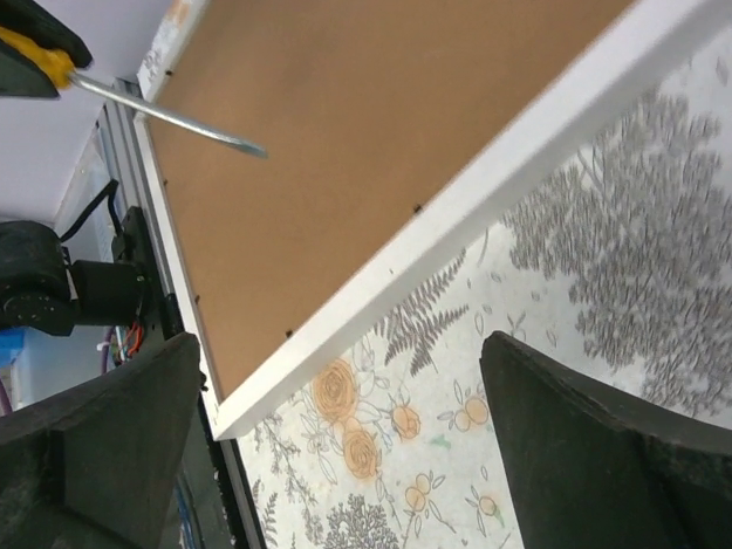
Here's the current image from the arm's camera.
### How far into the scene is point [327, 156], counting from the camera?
about 30.1 cm

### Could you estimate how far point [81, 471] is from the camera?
about 7.9 cm

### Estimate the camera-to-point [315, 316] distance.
about 29.0 cm

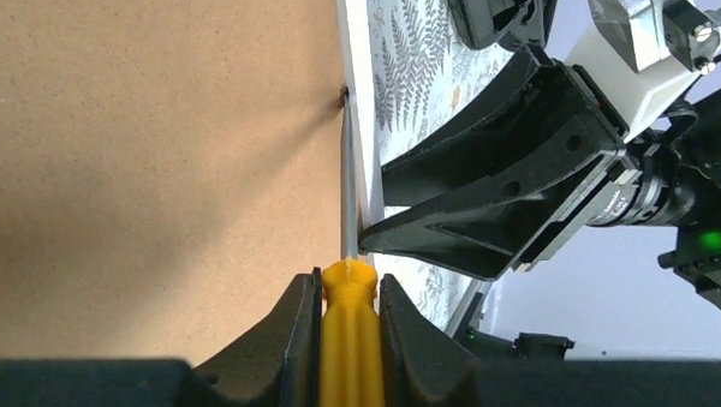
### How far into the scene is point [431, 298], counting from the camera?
about 51.5 cm

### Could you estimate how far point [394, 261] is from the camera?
about 38.6 cm

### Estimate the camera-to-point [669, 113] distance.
about 26.7 cm

